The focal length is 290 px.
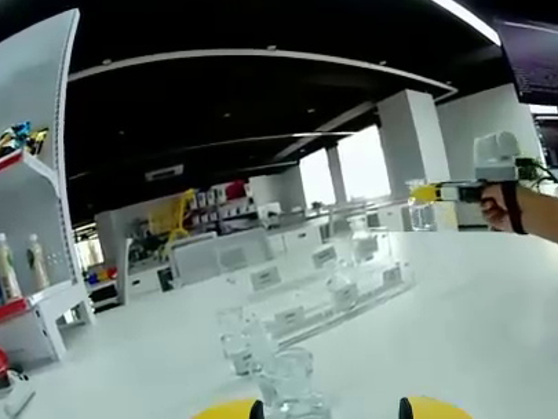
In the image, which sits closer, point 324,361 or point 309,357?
point 309,357

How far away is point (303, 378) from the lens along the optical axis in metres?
0.19

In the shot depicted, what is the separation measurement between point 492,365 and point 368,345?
0.17 m

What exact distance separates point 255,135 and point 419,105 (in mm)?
2983

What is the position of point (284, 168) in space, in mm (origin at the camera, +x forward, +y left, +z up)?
(6094, -101, 852)

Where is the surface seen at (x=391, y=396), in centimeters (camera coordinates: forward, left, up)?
(22.6, -10.6, -18.1)

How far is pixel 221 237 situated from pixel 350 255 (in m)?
0.87

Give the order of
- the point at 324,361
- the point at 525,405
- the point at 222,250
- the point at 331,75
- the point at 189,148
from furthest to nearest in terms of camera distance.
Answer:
the point at 189,148 > the point at 331,75 > the point at 222,250 > the point at 324,361 > the point at 525,405

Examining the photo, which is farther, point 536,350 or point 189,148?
point 189,148

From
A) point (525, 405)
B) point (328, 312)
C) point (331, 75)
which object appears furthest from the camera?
point (331, 75)

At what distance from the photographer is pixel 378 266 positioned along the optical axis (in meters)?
0.53

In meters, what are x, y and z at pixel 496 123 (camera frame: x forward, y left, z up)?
(3.837, -3.584, 1.679)

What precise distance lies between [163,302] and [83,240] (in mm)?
5391

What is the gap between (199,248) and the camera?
1.25m

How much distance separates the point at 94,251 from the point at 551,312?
20.823 feet

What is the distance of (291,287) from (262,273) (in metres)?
0.05

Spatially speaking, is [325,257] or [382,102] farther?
[382,102]

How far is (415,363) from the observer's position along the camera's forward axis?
0.884 feet

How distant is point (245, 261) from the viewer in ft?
4.29

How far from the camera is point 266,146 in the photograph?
5.94 metres

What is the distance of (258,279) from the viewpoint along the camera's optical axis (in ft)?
1.51

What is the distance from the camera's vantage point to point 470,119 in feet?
14.12

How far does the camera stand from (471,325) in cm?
30.2
